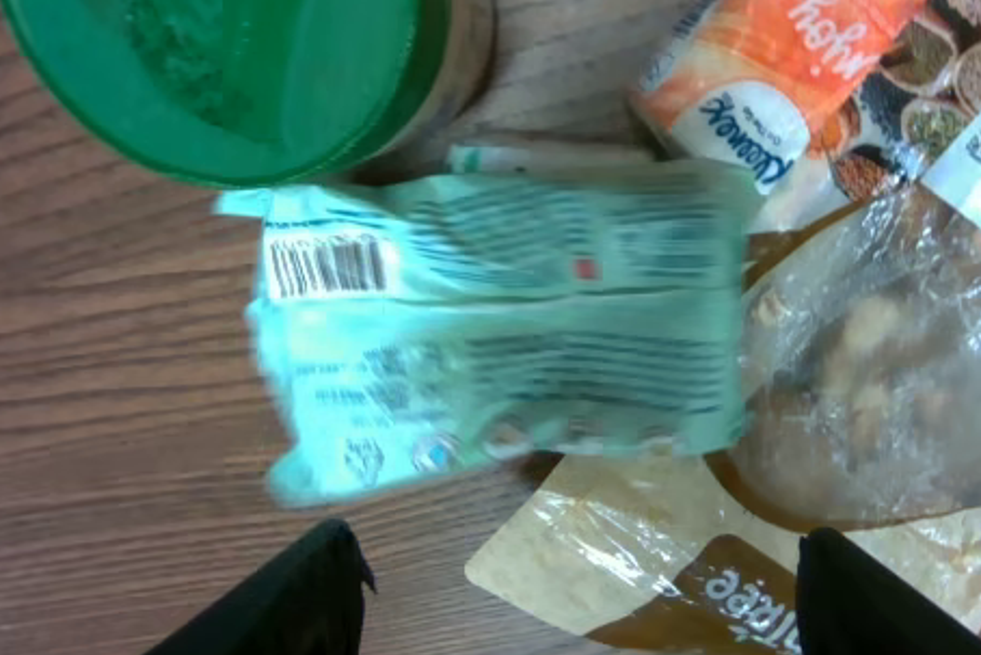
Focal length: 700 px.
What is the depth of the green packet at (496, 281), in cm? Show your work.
Actual size ≈ 6.0 cm
Edges: (485, 175), (514, 454)
Size in pixels = sqrt((514 - 485)^2 + (454 - 175)^2) = 281 px
Depth = focal length * actual size / size in pixels = 700 * 6.0 / 281 = 14.9 cm
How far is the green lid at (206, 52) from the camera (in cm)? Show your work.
Actual size ≈ 6.4 cm
Edges: (27, 52), (444, 52)
Size in pixels = 444 - 27 = 417 px
Depth = focal length * actual size / size in pixels = 700 * 6.4 / 417 = 10.7 cm
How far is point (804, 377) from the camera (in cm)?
18.5
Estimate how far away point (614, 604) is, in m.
0.20
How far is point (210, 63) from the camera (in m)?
0.11
